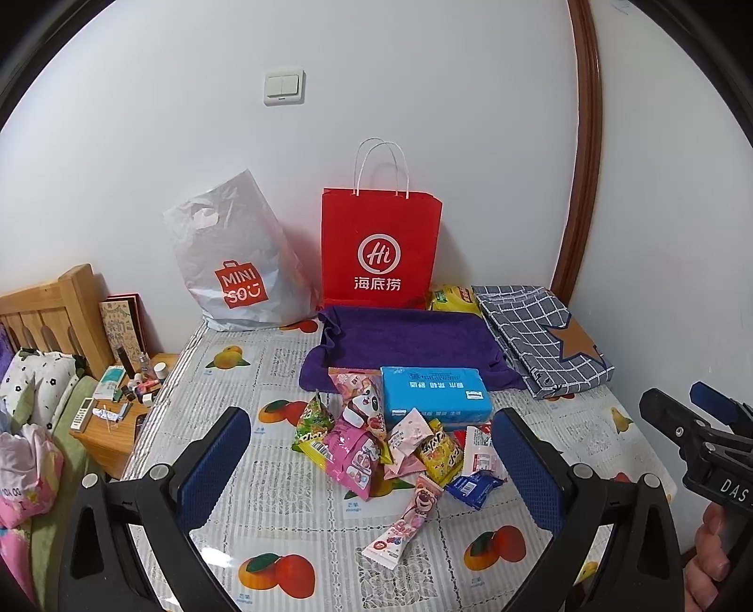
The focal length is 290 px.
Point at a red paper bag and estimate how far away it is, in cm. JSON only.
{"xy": [379, 250], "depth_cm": 55.6}
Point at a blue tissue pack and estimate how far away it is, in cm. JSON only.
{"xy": [433, 394], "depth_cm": 38.0}
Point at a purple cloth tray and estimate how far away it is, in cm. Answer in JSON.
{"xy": [405, 339], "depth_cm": 58.3}
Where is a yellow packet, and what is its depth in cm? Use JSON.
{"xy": [453, 298], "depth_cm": 66.1}
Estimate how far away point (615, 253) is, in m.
0.539
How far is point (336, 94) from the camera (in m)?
0.473
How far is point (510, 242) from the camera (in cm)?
70.0
